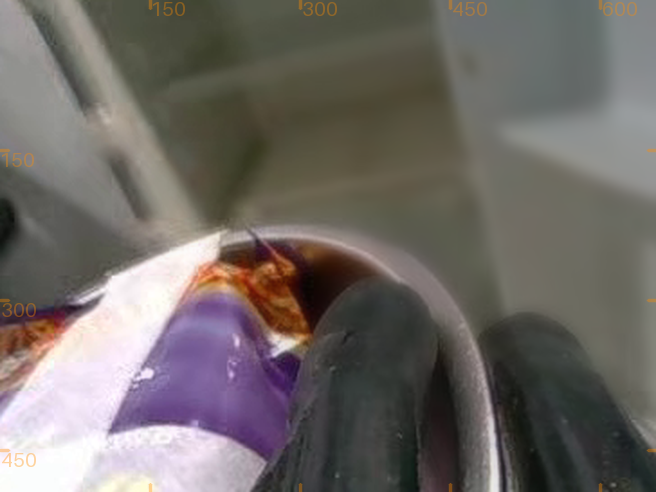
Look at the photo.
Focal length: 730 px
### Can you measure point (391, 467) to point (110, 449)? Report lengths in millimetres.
68 mm

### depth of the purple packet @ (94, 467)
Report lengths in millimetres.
113 mm

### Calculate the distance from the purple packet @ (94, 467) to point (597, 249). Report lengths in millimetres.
493 mm

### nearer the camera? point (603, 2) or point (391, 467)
point (391, 467)

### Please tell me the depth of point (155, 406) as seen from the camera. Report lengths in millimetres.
121 mm

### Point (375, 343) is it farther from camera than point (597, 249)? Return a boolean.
false

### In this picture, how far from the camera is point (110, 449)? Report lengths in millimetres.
116 mm

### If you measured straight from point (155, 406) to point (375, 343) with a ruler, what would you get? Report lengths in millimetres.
55 mm

